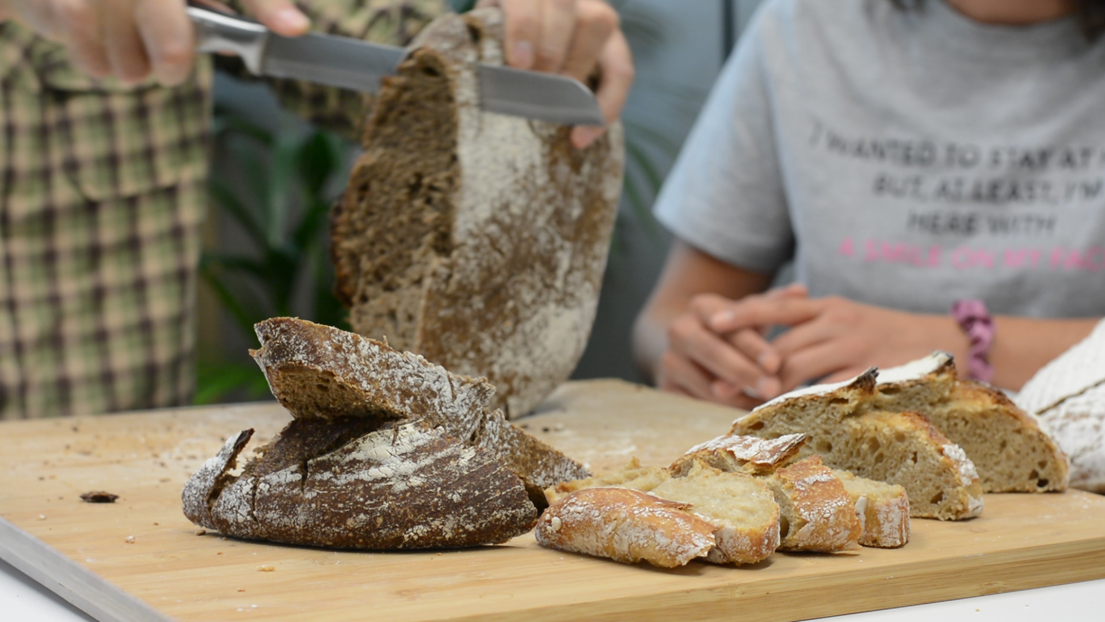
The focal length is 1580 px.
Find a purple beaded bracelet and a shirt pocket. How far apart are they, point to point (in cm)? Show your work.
Purple beaded bracelet: pixel (976, 336), depth: about 117.9 cm
Shirt pocket: pixel (127, 132), depth: about 122.8 cm
Offset in the image plane: about 66.6 cm
Depth offset = 122.8 - 117.9 = 4.9 cm
Straight-line distance = sqrt(offset in the image plane^2 + depth offset^2) = sqrt(66.6^2 + 4.9^2) = 66.8 cm
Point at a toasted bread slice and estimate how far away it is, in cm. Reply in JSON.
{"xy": [874, 444], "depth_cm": 86.0}
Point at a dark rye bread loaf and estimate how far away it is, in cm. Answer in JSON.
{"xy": [474, 222], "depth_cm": 105.4}
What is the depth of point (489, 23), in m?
1.069
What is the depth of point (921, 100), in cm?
129.5
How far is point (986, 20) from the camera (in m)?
1.275
